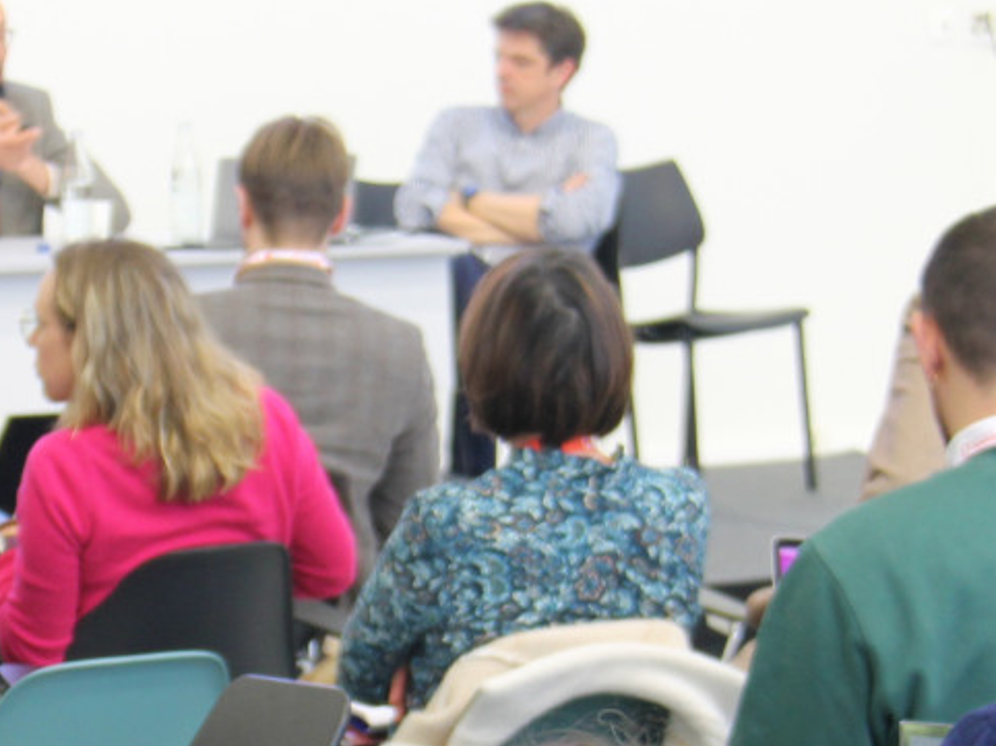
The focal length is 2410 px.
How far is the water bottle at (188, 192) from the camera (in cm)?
531.6
